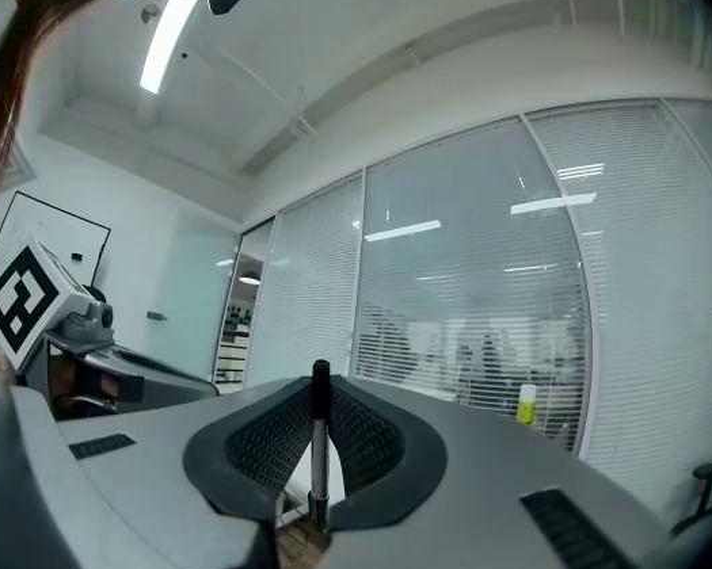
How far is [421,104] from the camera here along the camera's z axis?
1.22 m

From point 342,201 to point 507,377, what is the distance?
141.9 cm

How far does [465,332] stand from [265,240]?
220.7cm

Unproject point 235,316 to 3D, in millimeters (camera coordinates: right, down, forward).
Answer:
(-1507, 420, 2307)

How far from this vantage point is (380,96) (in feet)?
4.95

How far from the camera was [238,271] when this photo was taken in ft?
7.76

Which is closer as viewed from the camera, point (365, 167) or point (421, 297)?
point (421, 297)

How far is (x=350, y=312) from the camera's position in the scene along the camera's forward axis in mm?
1158

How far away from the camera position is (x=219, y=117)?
1.73 m

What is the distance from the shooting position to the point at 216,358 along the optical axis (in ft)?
6.87

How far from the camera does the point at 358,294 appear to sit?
116.7cm

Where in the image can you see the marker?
(319, 449)

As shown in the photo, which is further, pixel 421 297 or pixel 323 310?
pixel 323 310

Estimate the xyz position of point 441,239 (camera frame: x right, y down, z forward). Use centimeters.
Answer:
(42.3, -21.9, 97.4)

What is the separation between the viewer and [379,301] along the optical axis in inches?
42.66

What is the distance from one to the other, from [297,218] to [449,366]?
1.60 metres

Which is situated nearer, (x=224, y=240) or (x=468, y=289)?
(x=468, y=289)

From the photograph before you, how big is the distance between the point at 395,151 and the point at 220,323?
2.58 metres
